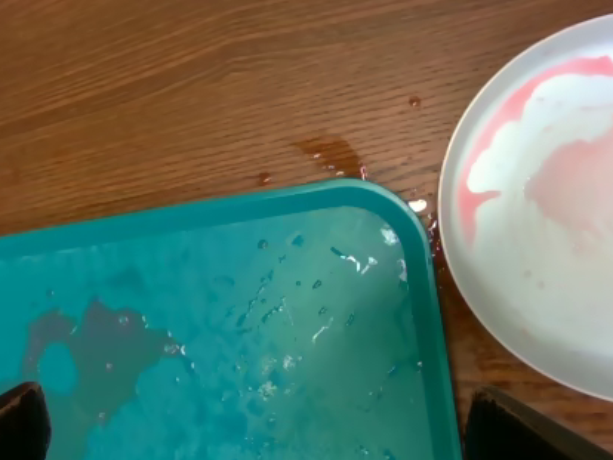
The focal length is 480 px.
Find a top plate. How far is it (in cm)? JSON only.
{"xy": [607, 193], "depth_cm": 24.6}
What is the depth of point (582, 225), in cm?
24.9
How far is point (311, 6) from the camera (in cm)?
30.4
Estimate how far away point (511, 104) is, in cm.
25.0
